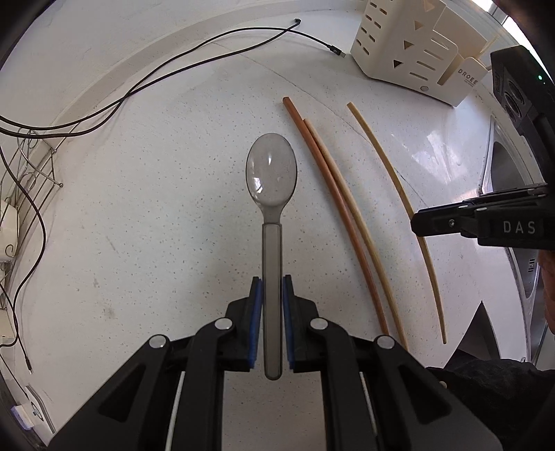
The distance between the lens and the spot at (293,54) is 22.2 cm.
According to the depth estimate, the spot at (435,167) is 19.3 cm from the camera.
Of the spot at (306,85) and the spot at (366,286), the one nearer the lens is the spot at (366,286).
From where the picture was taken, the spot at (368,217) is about 17.4 cm away.
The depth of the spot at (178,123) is 18.7 cm.
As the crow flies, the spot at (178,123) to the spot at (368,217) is 21.1 cm.
